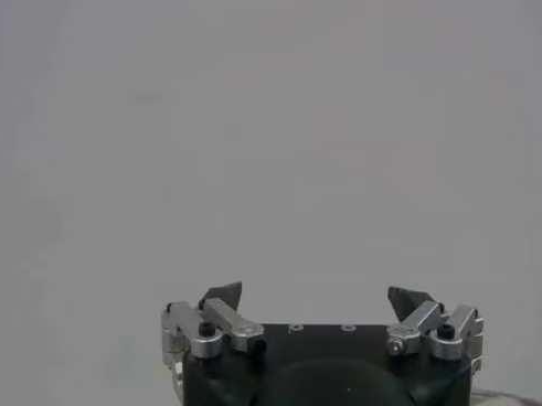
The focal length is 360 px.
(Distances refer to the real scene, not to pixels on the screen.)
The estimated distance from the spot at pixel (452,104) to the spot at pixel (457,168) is 0.114 m.
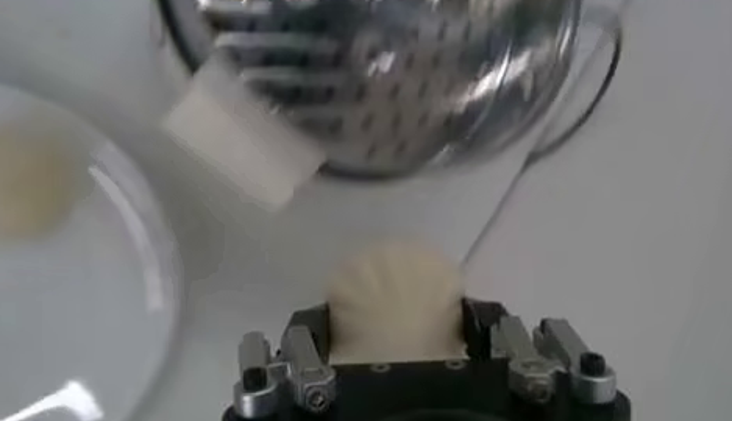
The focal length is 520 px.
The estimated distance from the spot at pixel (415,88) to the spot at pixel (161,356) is 0.309 m.
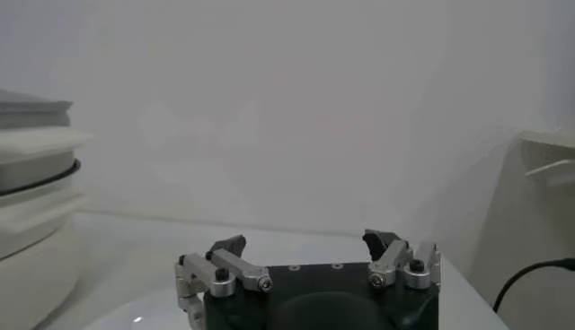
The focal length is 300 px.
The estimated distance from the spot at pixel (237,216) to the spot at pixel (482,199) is 0.467 m.
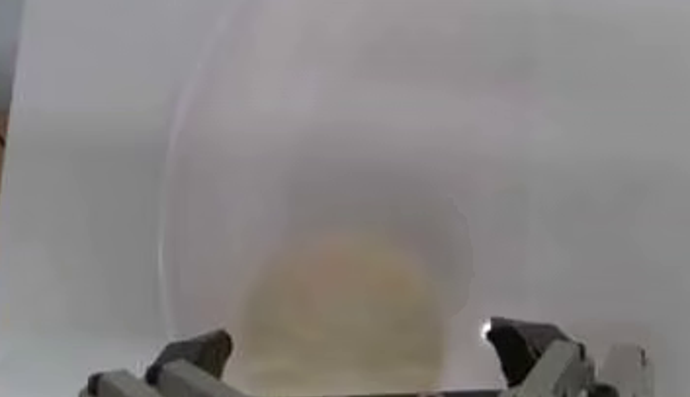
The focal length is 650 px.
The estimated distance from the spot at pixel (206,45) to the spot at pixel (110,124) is 0.052 m.
